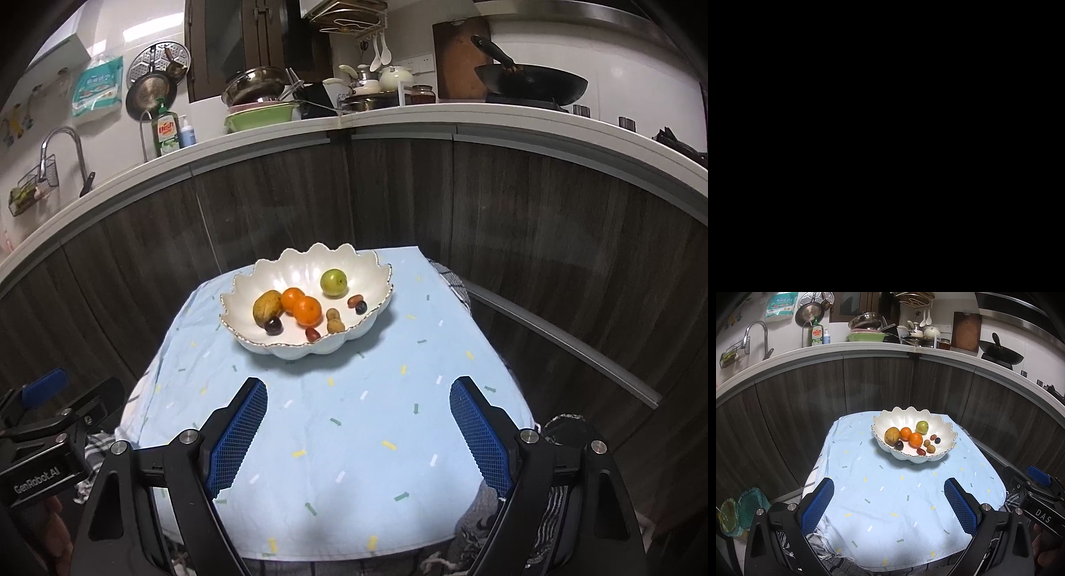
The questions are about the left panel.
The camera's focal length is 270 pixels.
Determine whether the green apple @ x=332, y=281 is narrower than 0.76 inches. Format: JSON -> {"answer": false}
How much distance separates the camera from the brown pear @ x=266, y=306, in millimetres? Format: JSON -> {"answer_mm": 437}
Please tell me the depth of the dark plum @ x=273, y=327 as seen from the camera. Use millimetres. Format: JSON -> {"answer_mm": 414}
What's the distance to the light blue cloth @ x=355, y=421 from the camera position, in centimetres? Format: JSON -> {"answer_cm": 29.6}
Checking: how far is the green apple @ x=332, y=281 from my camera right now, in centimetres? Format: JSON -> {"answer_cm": 47.0}
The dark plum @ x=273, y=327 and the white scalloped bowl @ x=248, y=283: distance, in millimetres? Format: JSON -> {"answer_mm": 122}
